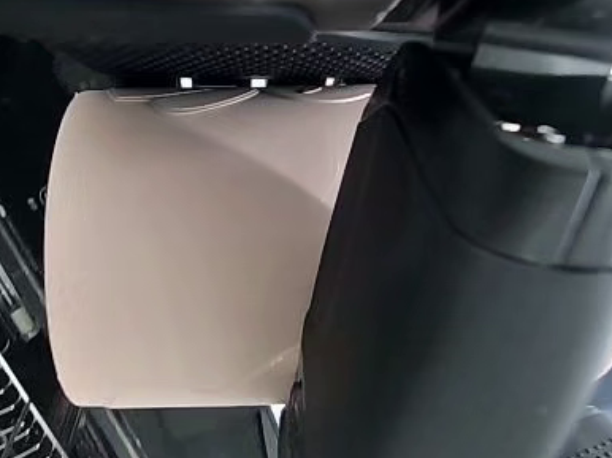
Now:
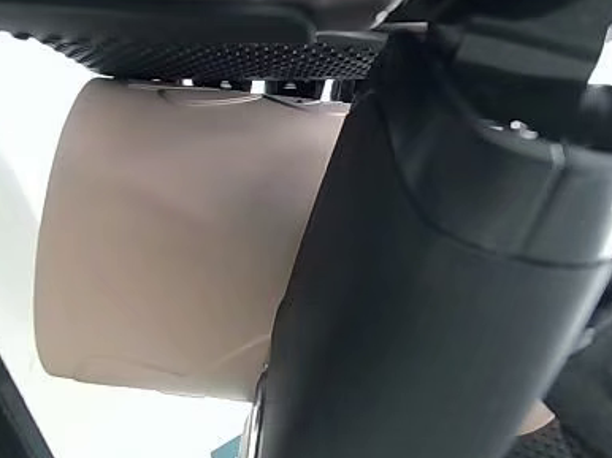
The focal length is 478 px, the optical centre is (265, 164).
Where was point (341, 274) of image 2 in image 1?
on the gripper
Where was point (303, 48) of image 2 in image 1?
on the gripper
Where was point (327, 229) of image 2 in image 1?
on the gripper
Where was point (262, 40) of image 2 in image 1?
on the gripper
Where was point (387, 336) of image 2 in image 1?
on the gripper
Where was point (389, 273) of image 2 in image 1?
on the gripper
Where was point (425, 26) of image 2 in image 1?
on the gripper
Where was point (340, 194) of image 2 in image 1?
on the gripper
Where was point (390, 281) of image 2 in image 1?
on the gripper
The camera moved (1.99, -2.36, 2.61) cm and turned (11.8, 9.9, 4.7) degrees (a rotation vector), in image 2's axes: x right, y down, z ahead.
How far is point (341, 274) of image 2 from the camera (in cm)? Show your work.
In image 1: it moves with the camera, so can't triangulate
Depth by eye ≈ 7.0 cm
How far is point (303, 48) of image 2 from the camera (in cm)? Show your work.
In image 1: it moves with the camera, so can't triangulate
Depth by eye ≈ 8.1 cm
